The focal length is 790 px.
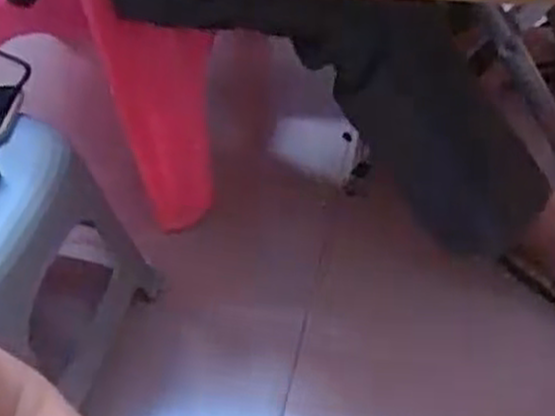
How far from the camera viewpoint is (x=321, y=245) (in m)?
1.10

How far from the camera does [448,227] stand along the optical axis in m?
1.03

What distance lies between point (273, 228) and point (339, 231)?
9.8 cm

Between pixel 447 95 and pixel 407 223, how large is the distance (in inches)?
7.70

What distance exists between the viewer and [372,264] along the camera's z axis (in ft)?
3.49

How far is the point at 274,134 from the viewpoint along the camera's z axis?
4.152 ft

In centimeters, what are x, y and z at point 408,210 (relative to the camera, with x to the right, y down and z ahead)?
(17.4, 0.2, 105.4)

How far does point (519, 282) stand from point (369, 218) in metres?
0.21

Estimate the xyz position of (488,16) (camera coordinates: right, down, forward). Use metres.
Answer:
(0.238, -0.214, 0.861)

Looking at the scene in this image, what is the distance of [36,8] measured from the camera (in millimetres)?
954

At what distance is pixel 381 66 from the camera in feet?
3.10

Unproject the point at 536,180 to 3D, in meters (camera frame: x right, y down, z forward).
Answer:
(0.313, -0.033, 0.944)

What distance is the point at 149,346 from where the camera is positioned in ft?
3.74

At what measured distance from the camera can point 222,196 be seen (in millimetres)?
1183

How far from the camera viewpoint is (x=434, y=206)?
3.393 feet
